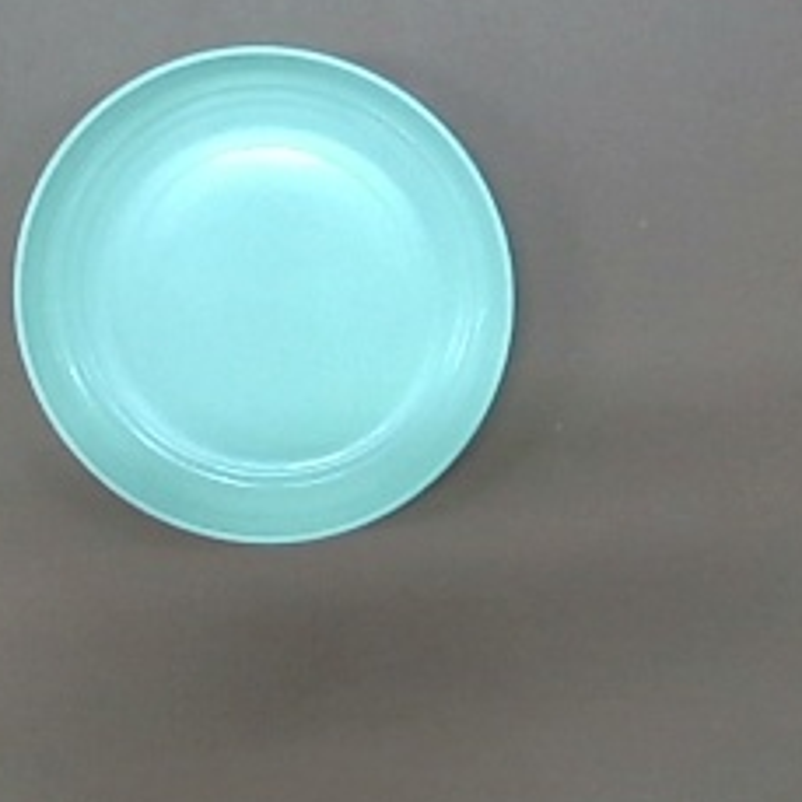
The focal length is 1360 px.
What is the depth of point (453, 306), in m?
0.551
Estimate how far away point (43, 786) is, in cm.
59.5
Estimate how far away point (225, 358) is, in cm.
55.8
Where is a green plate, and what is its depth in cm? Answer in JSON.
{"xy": [260, 299], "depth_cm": 55.5}
